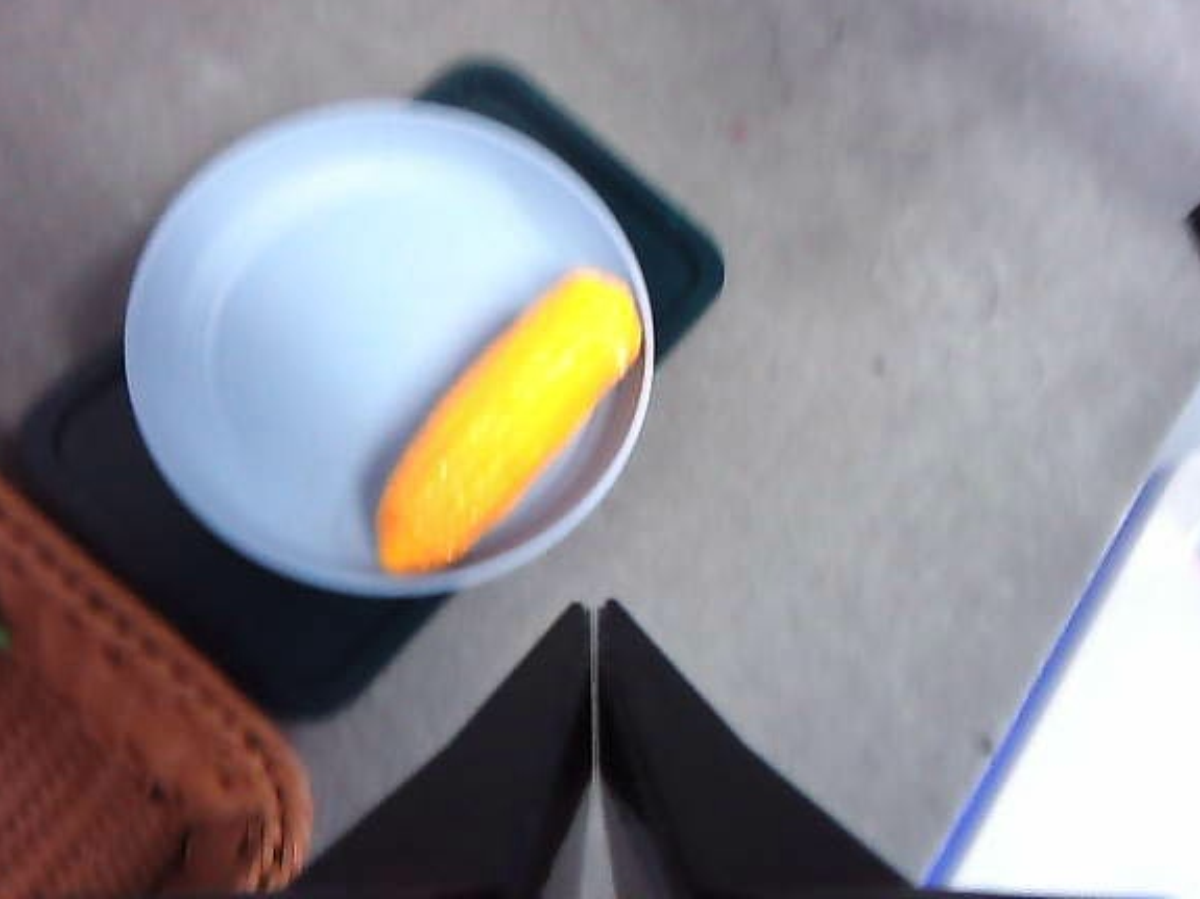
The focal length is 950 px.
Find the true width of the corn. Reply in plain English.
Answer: About 4.8 centimeters.
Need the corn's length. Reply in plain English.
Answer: I make the corn about 14.3 centimeters.
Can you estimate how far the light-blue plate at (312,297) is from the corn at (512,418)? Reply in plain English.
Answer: I'd say 11.5 centimeters.
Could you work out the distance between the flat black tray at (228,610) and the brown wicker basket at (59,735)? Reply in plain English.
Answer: They're about 6.5 centimeters apart.
